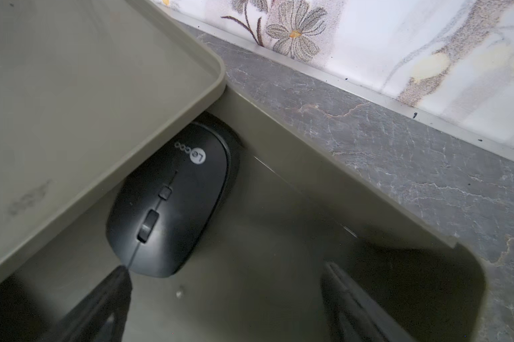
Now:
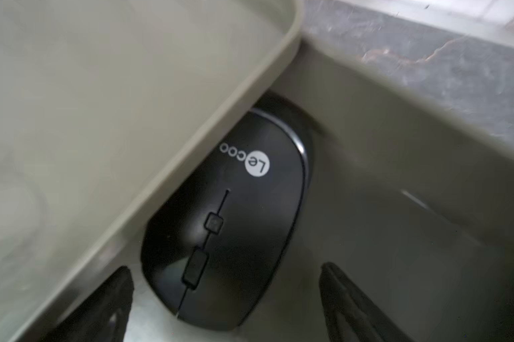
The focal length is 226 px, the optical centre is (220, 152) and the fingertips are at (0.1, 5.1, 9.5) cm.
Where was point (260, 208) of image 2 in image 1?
[197, 185]
